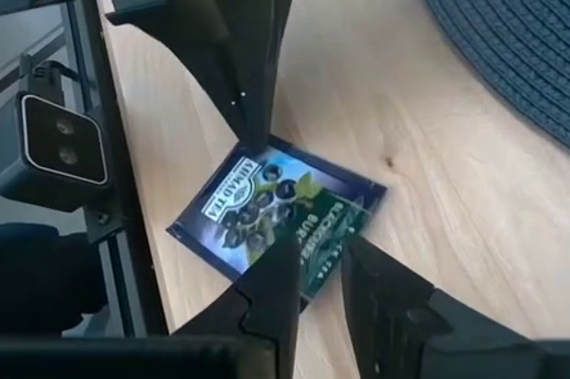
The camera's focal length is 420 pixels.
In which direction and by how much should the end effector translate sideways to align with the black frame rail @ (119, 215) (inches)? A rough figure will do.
4 in left.
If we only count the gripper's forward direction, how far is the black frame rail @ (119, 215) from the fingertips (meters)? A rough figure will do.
Estimated 0.10 m.
